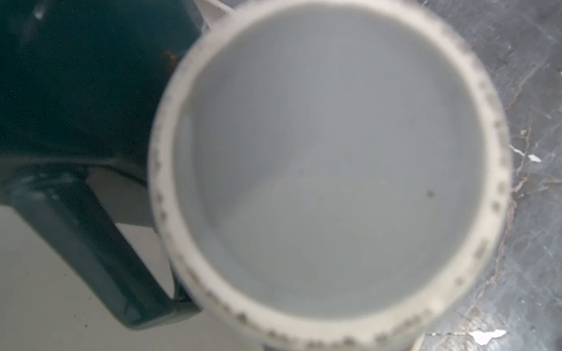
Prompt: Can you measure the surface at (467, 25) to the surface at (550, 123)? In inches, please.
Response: Around 2.6 in, point to point.

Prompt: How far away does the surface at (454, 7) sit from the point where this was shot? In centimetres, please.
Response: Looks like 16.2 cm.

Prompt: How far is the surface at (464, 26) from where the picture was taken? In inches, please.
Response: Approximately 6.3 in.

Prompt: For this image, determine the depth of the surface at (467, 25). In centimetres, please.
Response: Roughly 15.9 cm from the viewpoint.

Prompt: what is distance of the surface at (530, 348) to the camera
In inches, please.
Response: Roughly 5.0 in.

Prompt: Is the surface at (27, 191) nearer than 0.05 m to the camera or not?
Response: no

